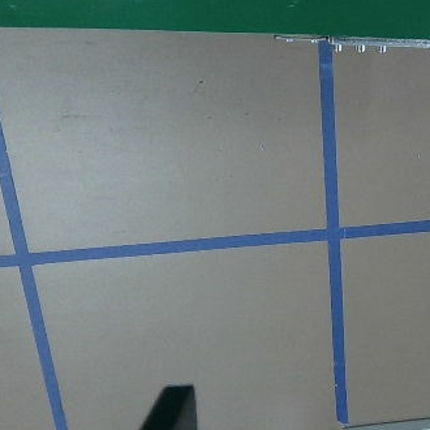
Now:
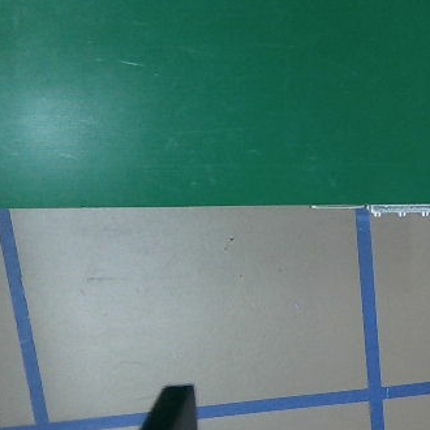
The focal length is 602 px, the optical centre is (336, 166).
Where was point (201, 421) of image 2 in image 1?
[172, 255]
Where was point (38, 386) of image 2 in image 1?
[17, 218]
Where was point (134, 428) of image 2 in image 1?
[110, 260]
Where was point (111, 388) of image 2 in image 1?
[87, 222]
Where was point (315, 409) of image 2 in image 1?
[279, 247]
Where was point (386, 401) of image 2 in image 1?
[343, 241]
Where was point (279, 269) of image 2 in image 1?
[246, 112]
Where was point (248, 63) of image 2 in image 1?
out of view
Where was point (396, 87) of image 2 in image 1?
out of view
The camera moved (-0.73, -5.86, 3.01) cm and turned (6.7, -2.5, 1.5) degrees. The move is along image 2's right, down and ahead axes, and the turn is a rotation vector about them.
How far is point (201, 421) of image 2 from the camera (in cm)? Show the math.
In image 1: (172, 255)
Lens distortion: small
Without the rotation = (172, 255) rotated by (-6.7, 2.5, -1.5) degrees = (200, 331)
Disparity in y = 331 - 421 = -90 px
Pixels from centre = 331 - 166 = 165 px
Depth = (focal length * move down - pixels from centre * move ahead) / disparity = (602 * (-5.86) - 165 * 3.01) / (-90) = (-3527.72 - 496.65) / (-90) = -4024.37 / (-90) = 44.7 cm
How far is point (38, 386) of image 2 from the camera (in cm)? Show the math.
In image 1: (17, 218)
Lens distortion: small
Without the rotation = (17, 218) rotated by (-6.7, 2.5, -1.5) degrees = (47, 296)
Disparity in y = 296 - 386 = -90 px
Pixels from centre = 296 - 166 = 130 px
Depth = (focal length * move down - pixels from centre * move ahead) / disparity = (602 * (-5.86) - 130 * 3.01) / (-90) = (-3527.72 - 391.3) / (-90) = -3919.02 / (-90) = 43.5 cm
